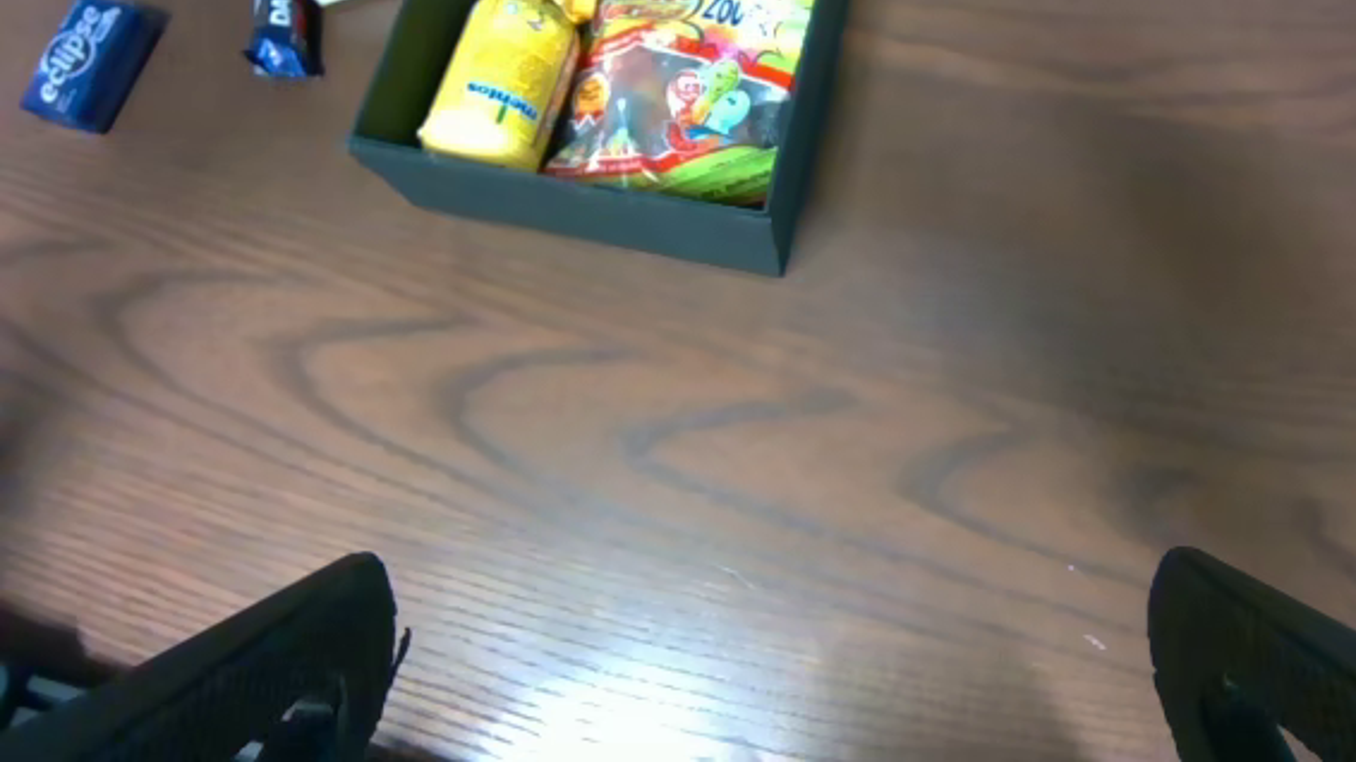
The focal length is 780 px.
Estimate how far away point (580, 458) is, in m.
0.378
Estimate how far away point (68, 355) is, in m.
0.413
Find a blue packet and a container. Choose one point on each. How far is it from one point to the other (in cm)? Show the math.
Blue packet: at (94, 58), depth ~ 43.4 cm
Container: at (578, 207), depth ~ 36.3 cm
Gap in the image plane ~ 30.6 cm
Depth gap = 43.4 - 36.3 = 7.1 cm
Straight-line distance = sqrt(gap in the image plane**2 + depth gap**2) = sqrt(30.6**2 + 7.1**2) = 31.4 cm
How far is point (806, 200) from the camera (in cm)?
40.4
